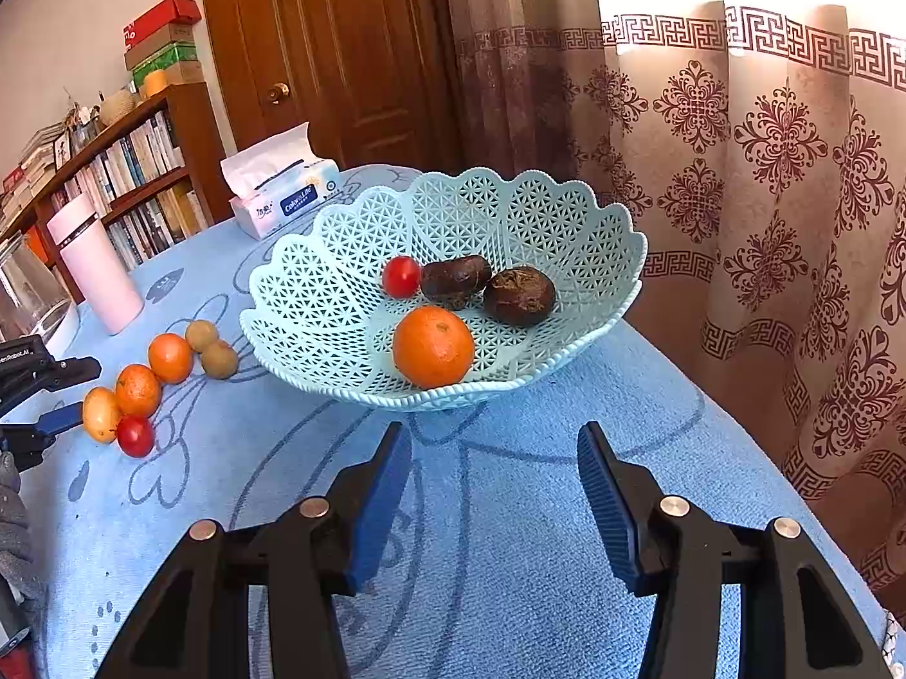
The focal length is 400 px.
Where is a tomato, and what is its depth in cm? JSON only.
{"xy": [400, 275], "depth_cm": 24.1}
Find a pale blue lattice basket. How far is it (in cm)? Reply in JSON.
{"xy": [341, 270], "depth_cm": 25.2}
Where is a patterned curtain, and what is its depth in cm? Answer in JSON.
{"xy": [816, 232], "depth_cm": 34.9}
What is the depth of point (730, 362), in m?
0.493
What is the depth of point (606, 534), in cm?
8.1
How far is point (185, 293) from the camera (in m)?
0.322
